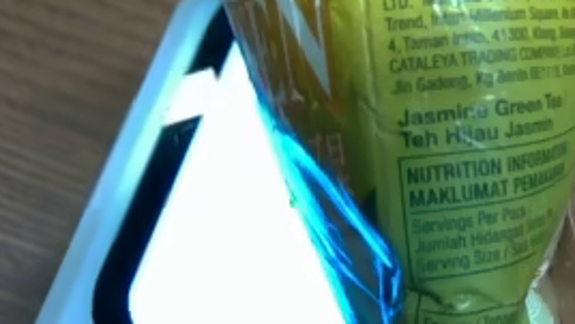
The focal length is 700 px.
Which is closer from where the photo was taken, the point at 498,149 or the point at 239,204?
the point at 498,149

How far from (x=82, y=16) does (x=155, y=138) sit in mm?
103

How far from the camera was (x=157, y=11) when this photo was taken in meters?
0.24

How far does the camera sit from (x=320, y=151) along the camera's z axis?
0.261ft

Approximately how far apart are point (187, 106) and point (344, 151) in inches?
3.21

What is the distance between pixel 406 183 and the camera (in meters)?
0.07

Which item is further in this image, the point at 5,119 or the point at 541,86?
the point at 5,119

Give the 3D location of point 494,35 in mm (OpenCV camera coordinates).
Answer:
(21, -13, 67)

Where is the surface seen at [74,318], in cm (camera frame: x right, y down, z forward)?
(-4.0, 3.0, 14.8)

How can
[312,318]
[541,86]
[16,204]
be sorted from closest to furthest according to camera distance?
1. [541,86]
2. [312,318]
3. [16,204]

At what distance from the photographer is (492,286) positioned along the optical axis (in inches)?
2.82

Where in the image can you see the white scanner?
[187,290]

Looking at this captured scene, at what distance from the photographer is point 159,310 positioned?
14.9 cm

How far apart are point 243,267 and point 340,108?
83 mm

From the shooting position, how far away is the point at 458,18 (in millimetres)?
67

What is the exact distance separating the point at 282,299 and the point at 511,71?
9.5 cm

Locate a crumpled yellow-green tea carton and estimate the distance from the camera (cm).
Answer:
(428, 50), 6.8 cm

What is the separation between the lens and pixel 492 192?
2.74 inches

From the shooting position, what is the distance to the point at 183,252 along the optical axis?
0.15m
